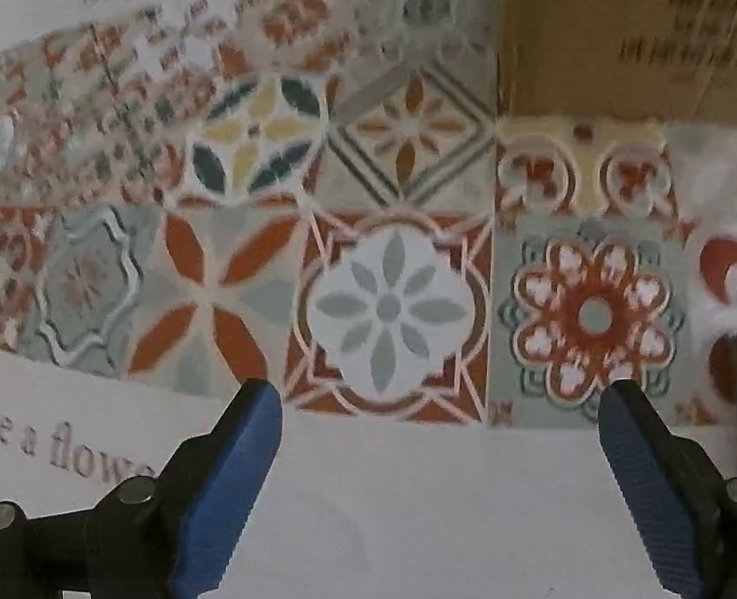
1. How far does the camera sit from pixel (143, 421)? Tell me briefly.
Roughly 23.9 cm from the viewpoint.
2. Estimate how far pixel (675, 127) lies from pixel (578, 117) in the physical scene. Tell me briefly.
It comes to 5.5 cm.
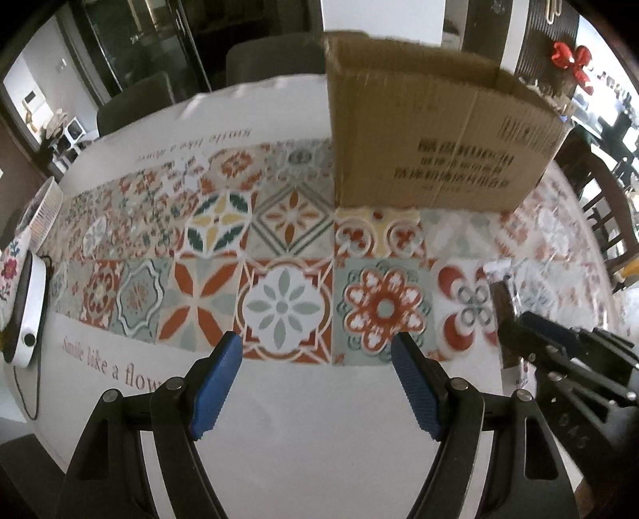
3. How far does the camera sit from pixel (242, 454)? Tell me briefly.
Roughly 16.0 cm from the viewpoint.
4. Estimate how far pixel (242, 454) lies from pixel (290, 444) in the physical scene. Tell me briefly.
It comes to 4.5 cm.
